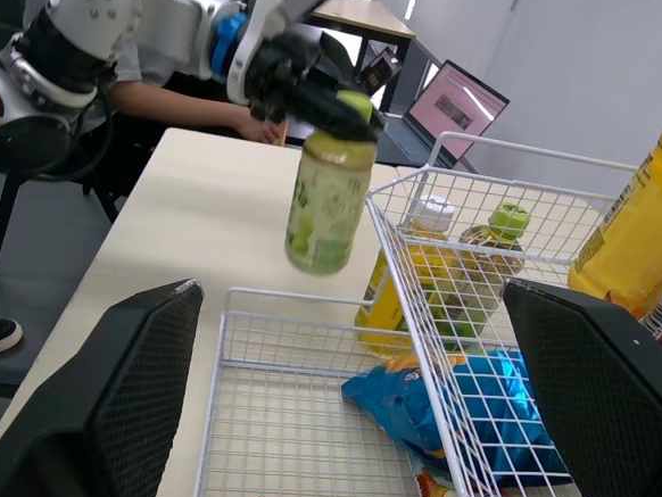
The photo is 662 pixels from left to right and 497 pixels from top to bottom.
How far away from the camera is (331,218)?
1.137ft

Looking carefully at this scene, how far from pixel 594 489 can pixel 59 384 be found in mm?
83

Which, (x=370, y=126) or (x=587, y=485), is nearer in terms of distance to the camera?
(x=587, y=485)

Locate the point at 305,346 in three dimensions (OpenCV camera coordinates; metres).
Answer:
(-0.022, 0.085, 0.386)

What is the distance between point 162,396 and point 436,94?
1.293 metres

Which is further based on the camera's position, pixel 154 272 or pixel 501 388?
pixel 154 272

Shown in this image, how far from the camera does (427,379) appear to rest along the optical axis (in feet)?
0.537

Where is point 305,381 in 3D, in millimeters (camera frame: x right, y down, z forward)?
(-21, 107, 359)

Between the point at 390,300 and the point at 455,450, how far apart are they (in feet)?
0.712

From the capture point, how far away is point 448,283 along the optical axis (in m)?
0.359

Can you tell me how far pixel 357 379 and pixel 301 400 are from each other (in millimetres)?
46

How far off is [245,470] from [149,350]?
0.253m

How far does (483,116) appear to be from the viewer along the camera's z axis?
1096 mm

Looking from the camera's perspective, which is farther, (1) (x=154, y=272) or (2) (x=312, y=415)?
(1) (x=154, y=272)

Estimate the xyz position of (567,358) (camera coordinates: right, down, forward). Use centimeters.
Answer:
(4.2, 2.0, 7.9)

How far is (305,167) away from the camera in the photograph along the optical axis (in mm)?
334

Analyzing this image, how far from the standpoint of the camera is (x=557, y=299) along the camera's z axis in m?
0.083

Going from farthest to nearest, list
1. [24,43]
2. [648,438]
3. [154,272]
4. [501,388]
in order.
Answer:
[154,272], [24,43], [501,388], [648,438]

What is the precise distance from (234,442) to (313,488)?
0.061 meters

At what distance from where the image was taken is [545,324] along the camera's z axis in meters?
0.087

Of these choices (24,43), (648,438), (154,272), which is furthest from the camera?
(154,272)

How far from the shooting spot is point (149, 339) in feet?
0.234

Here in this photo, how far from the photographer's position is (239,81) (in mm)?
312
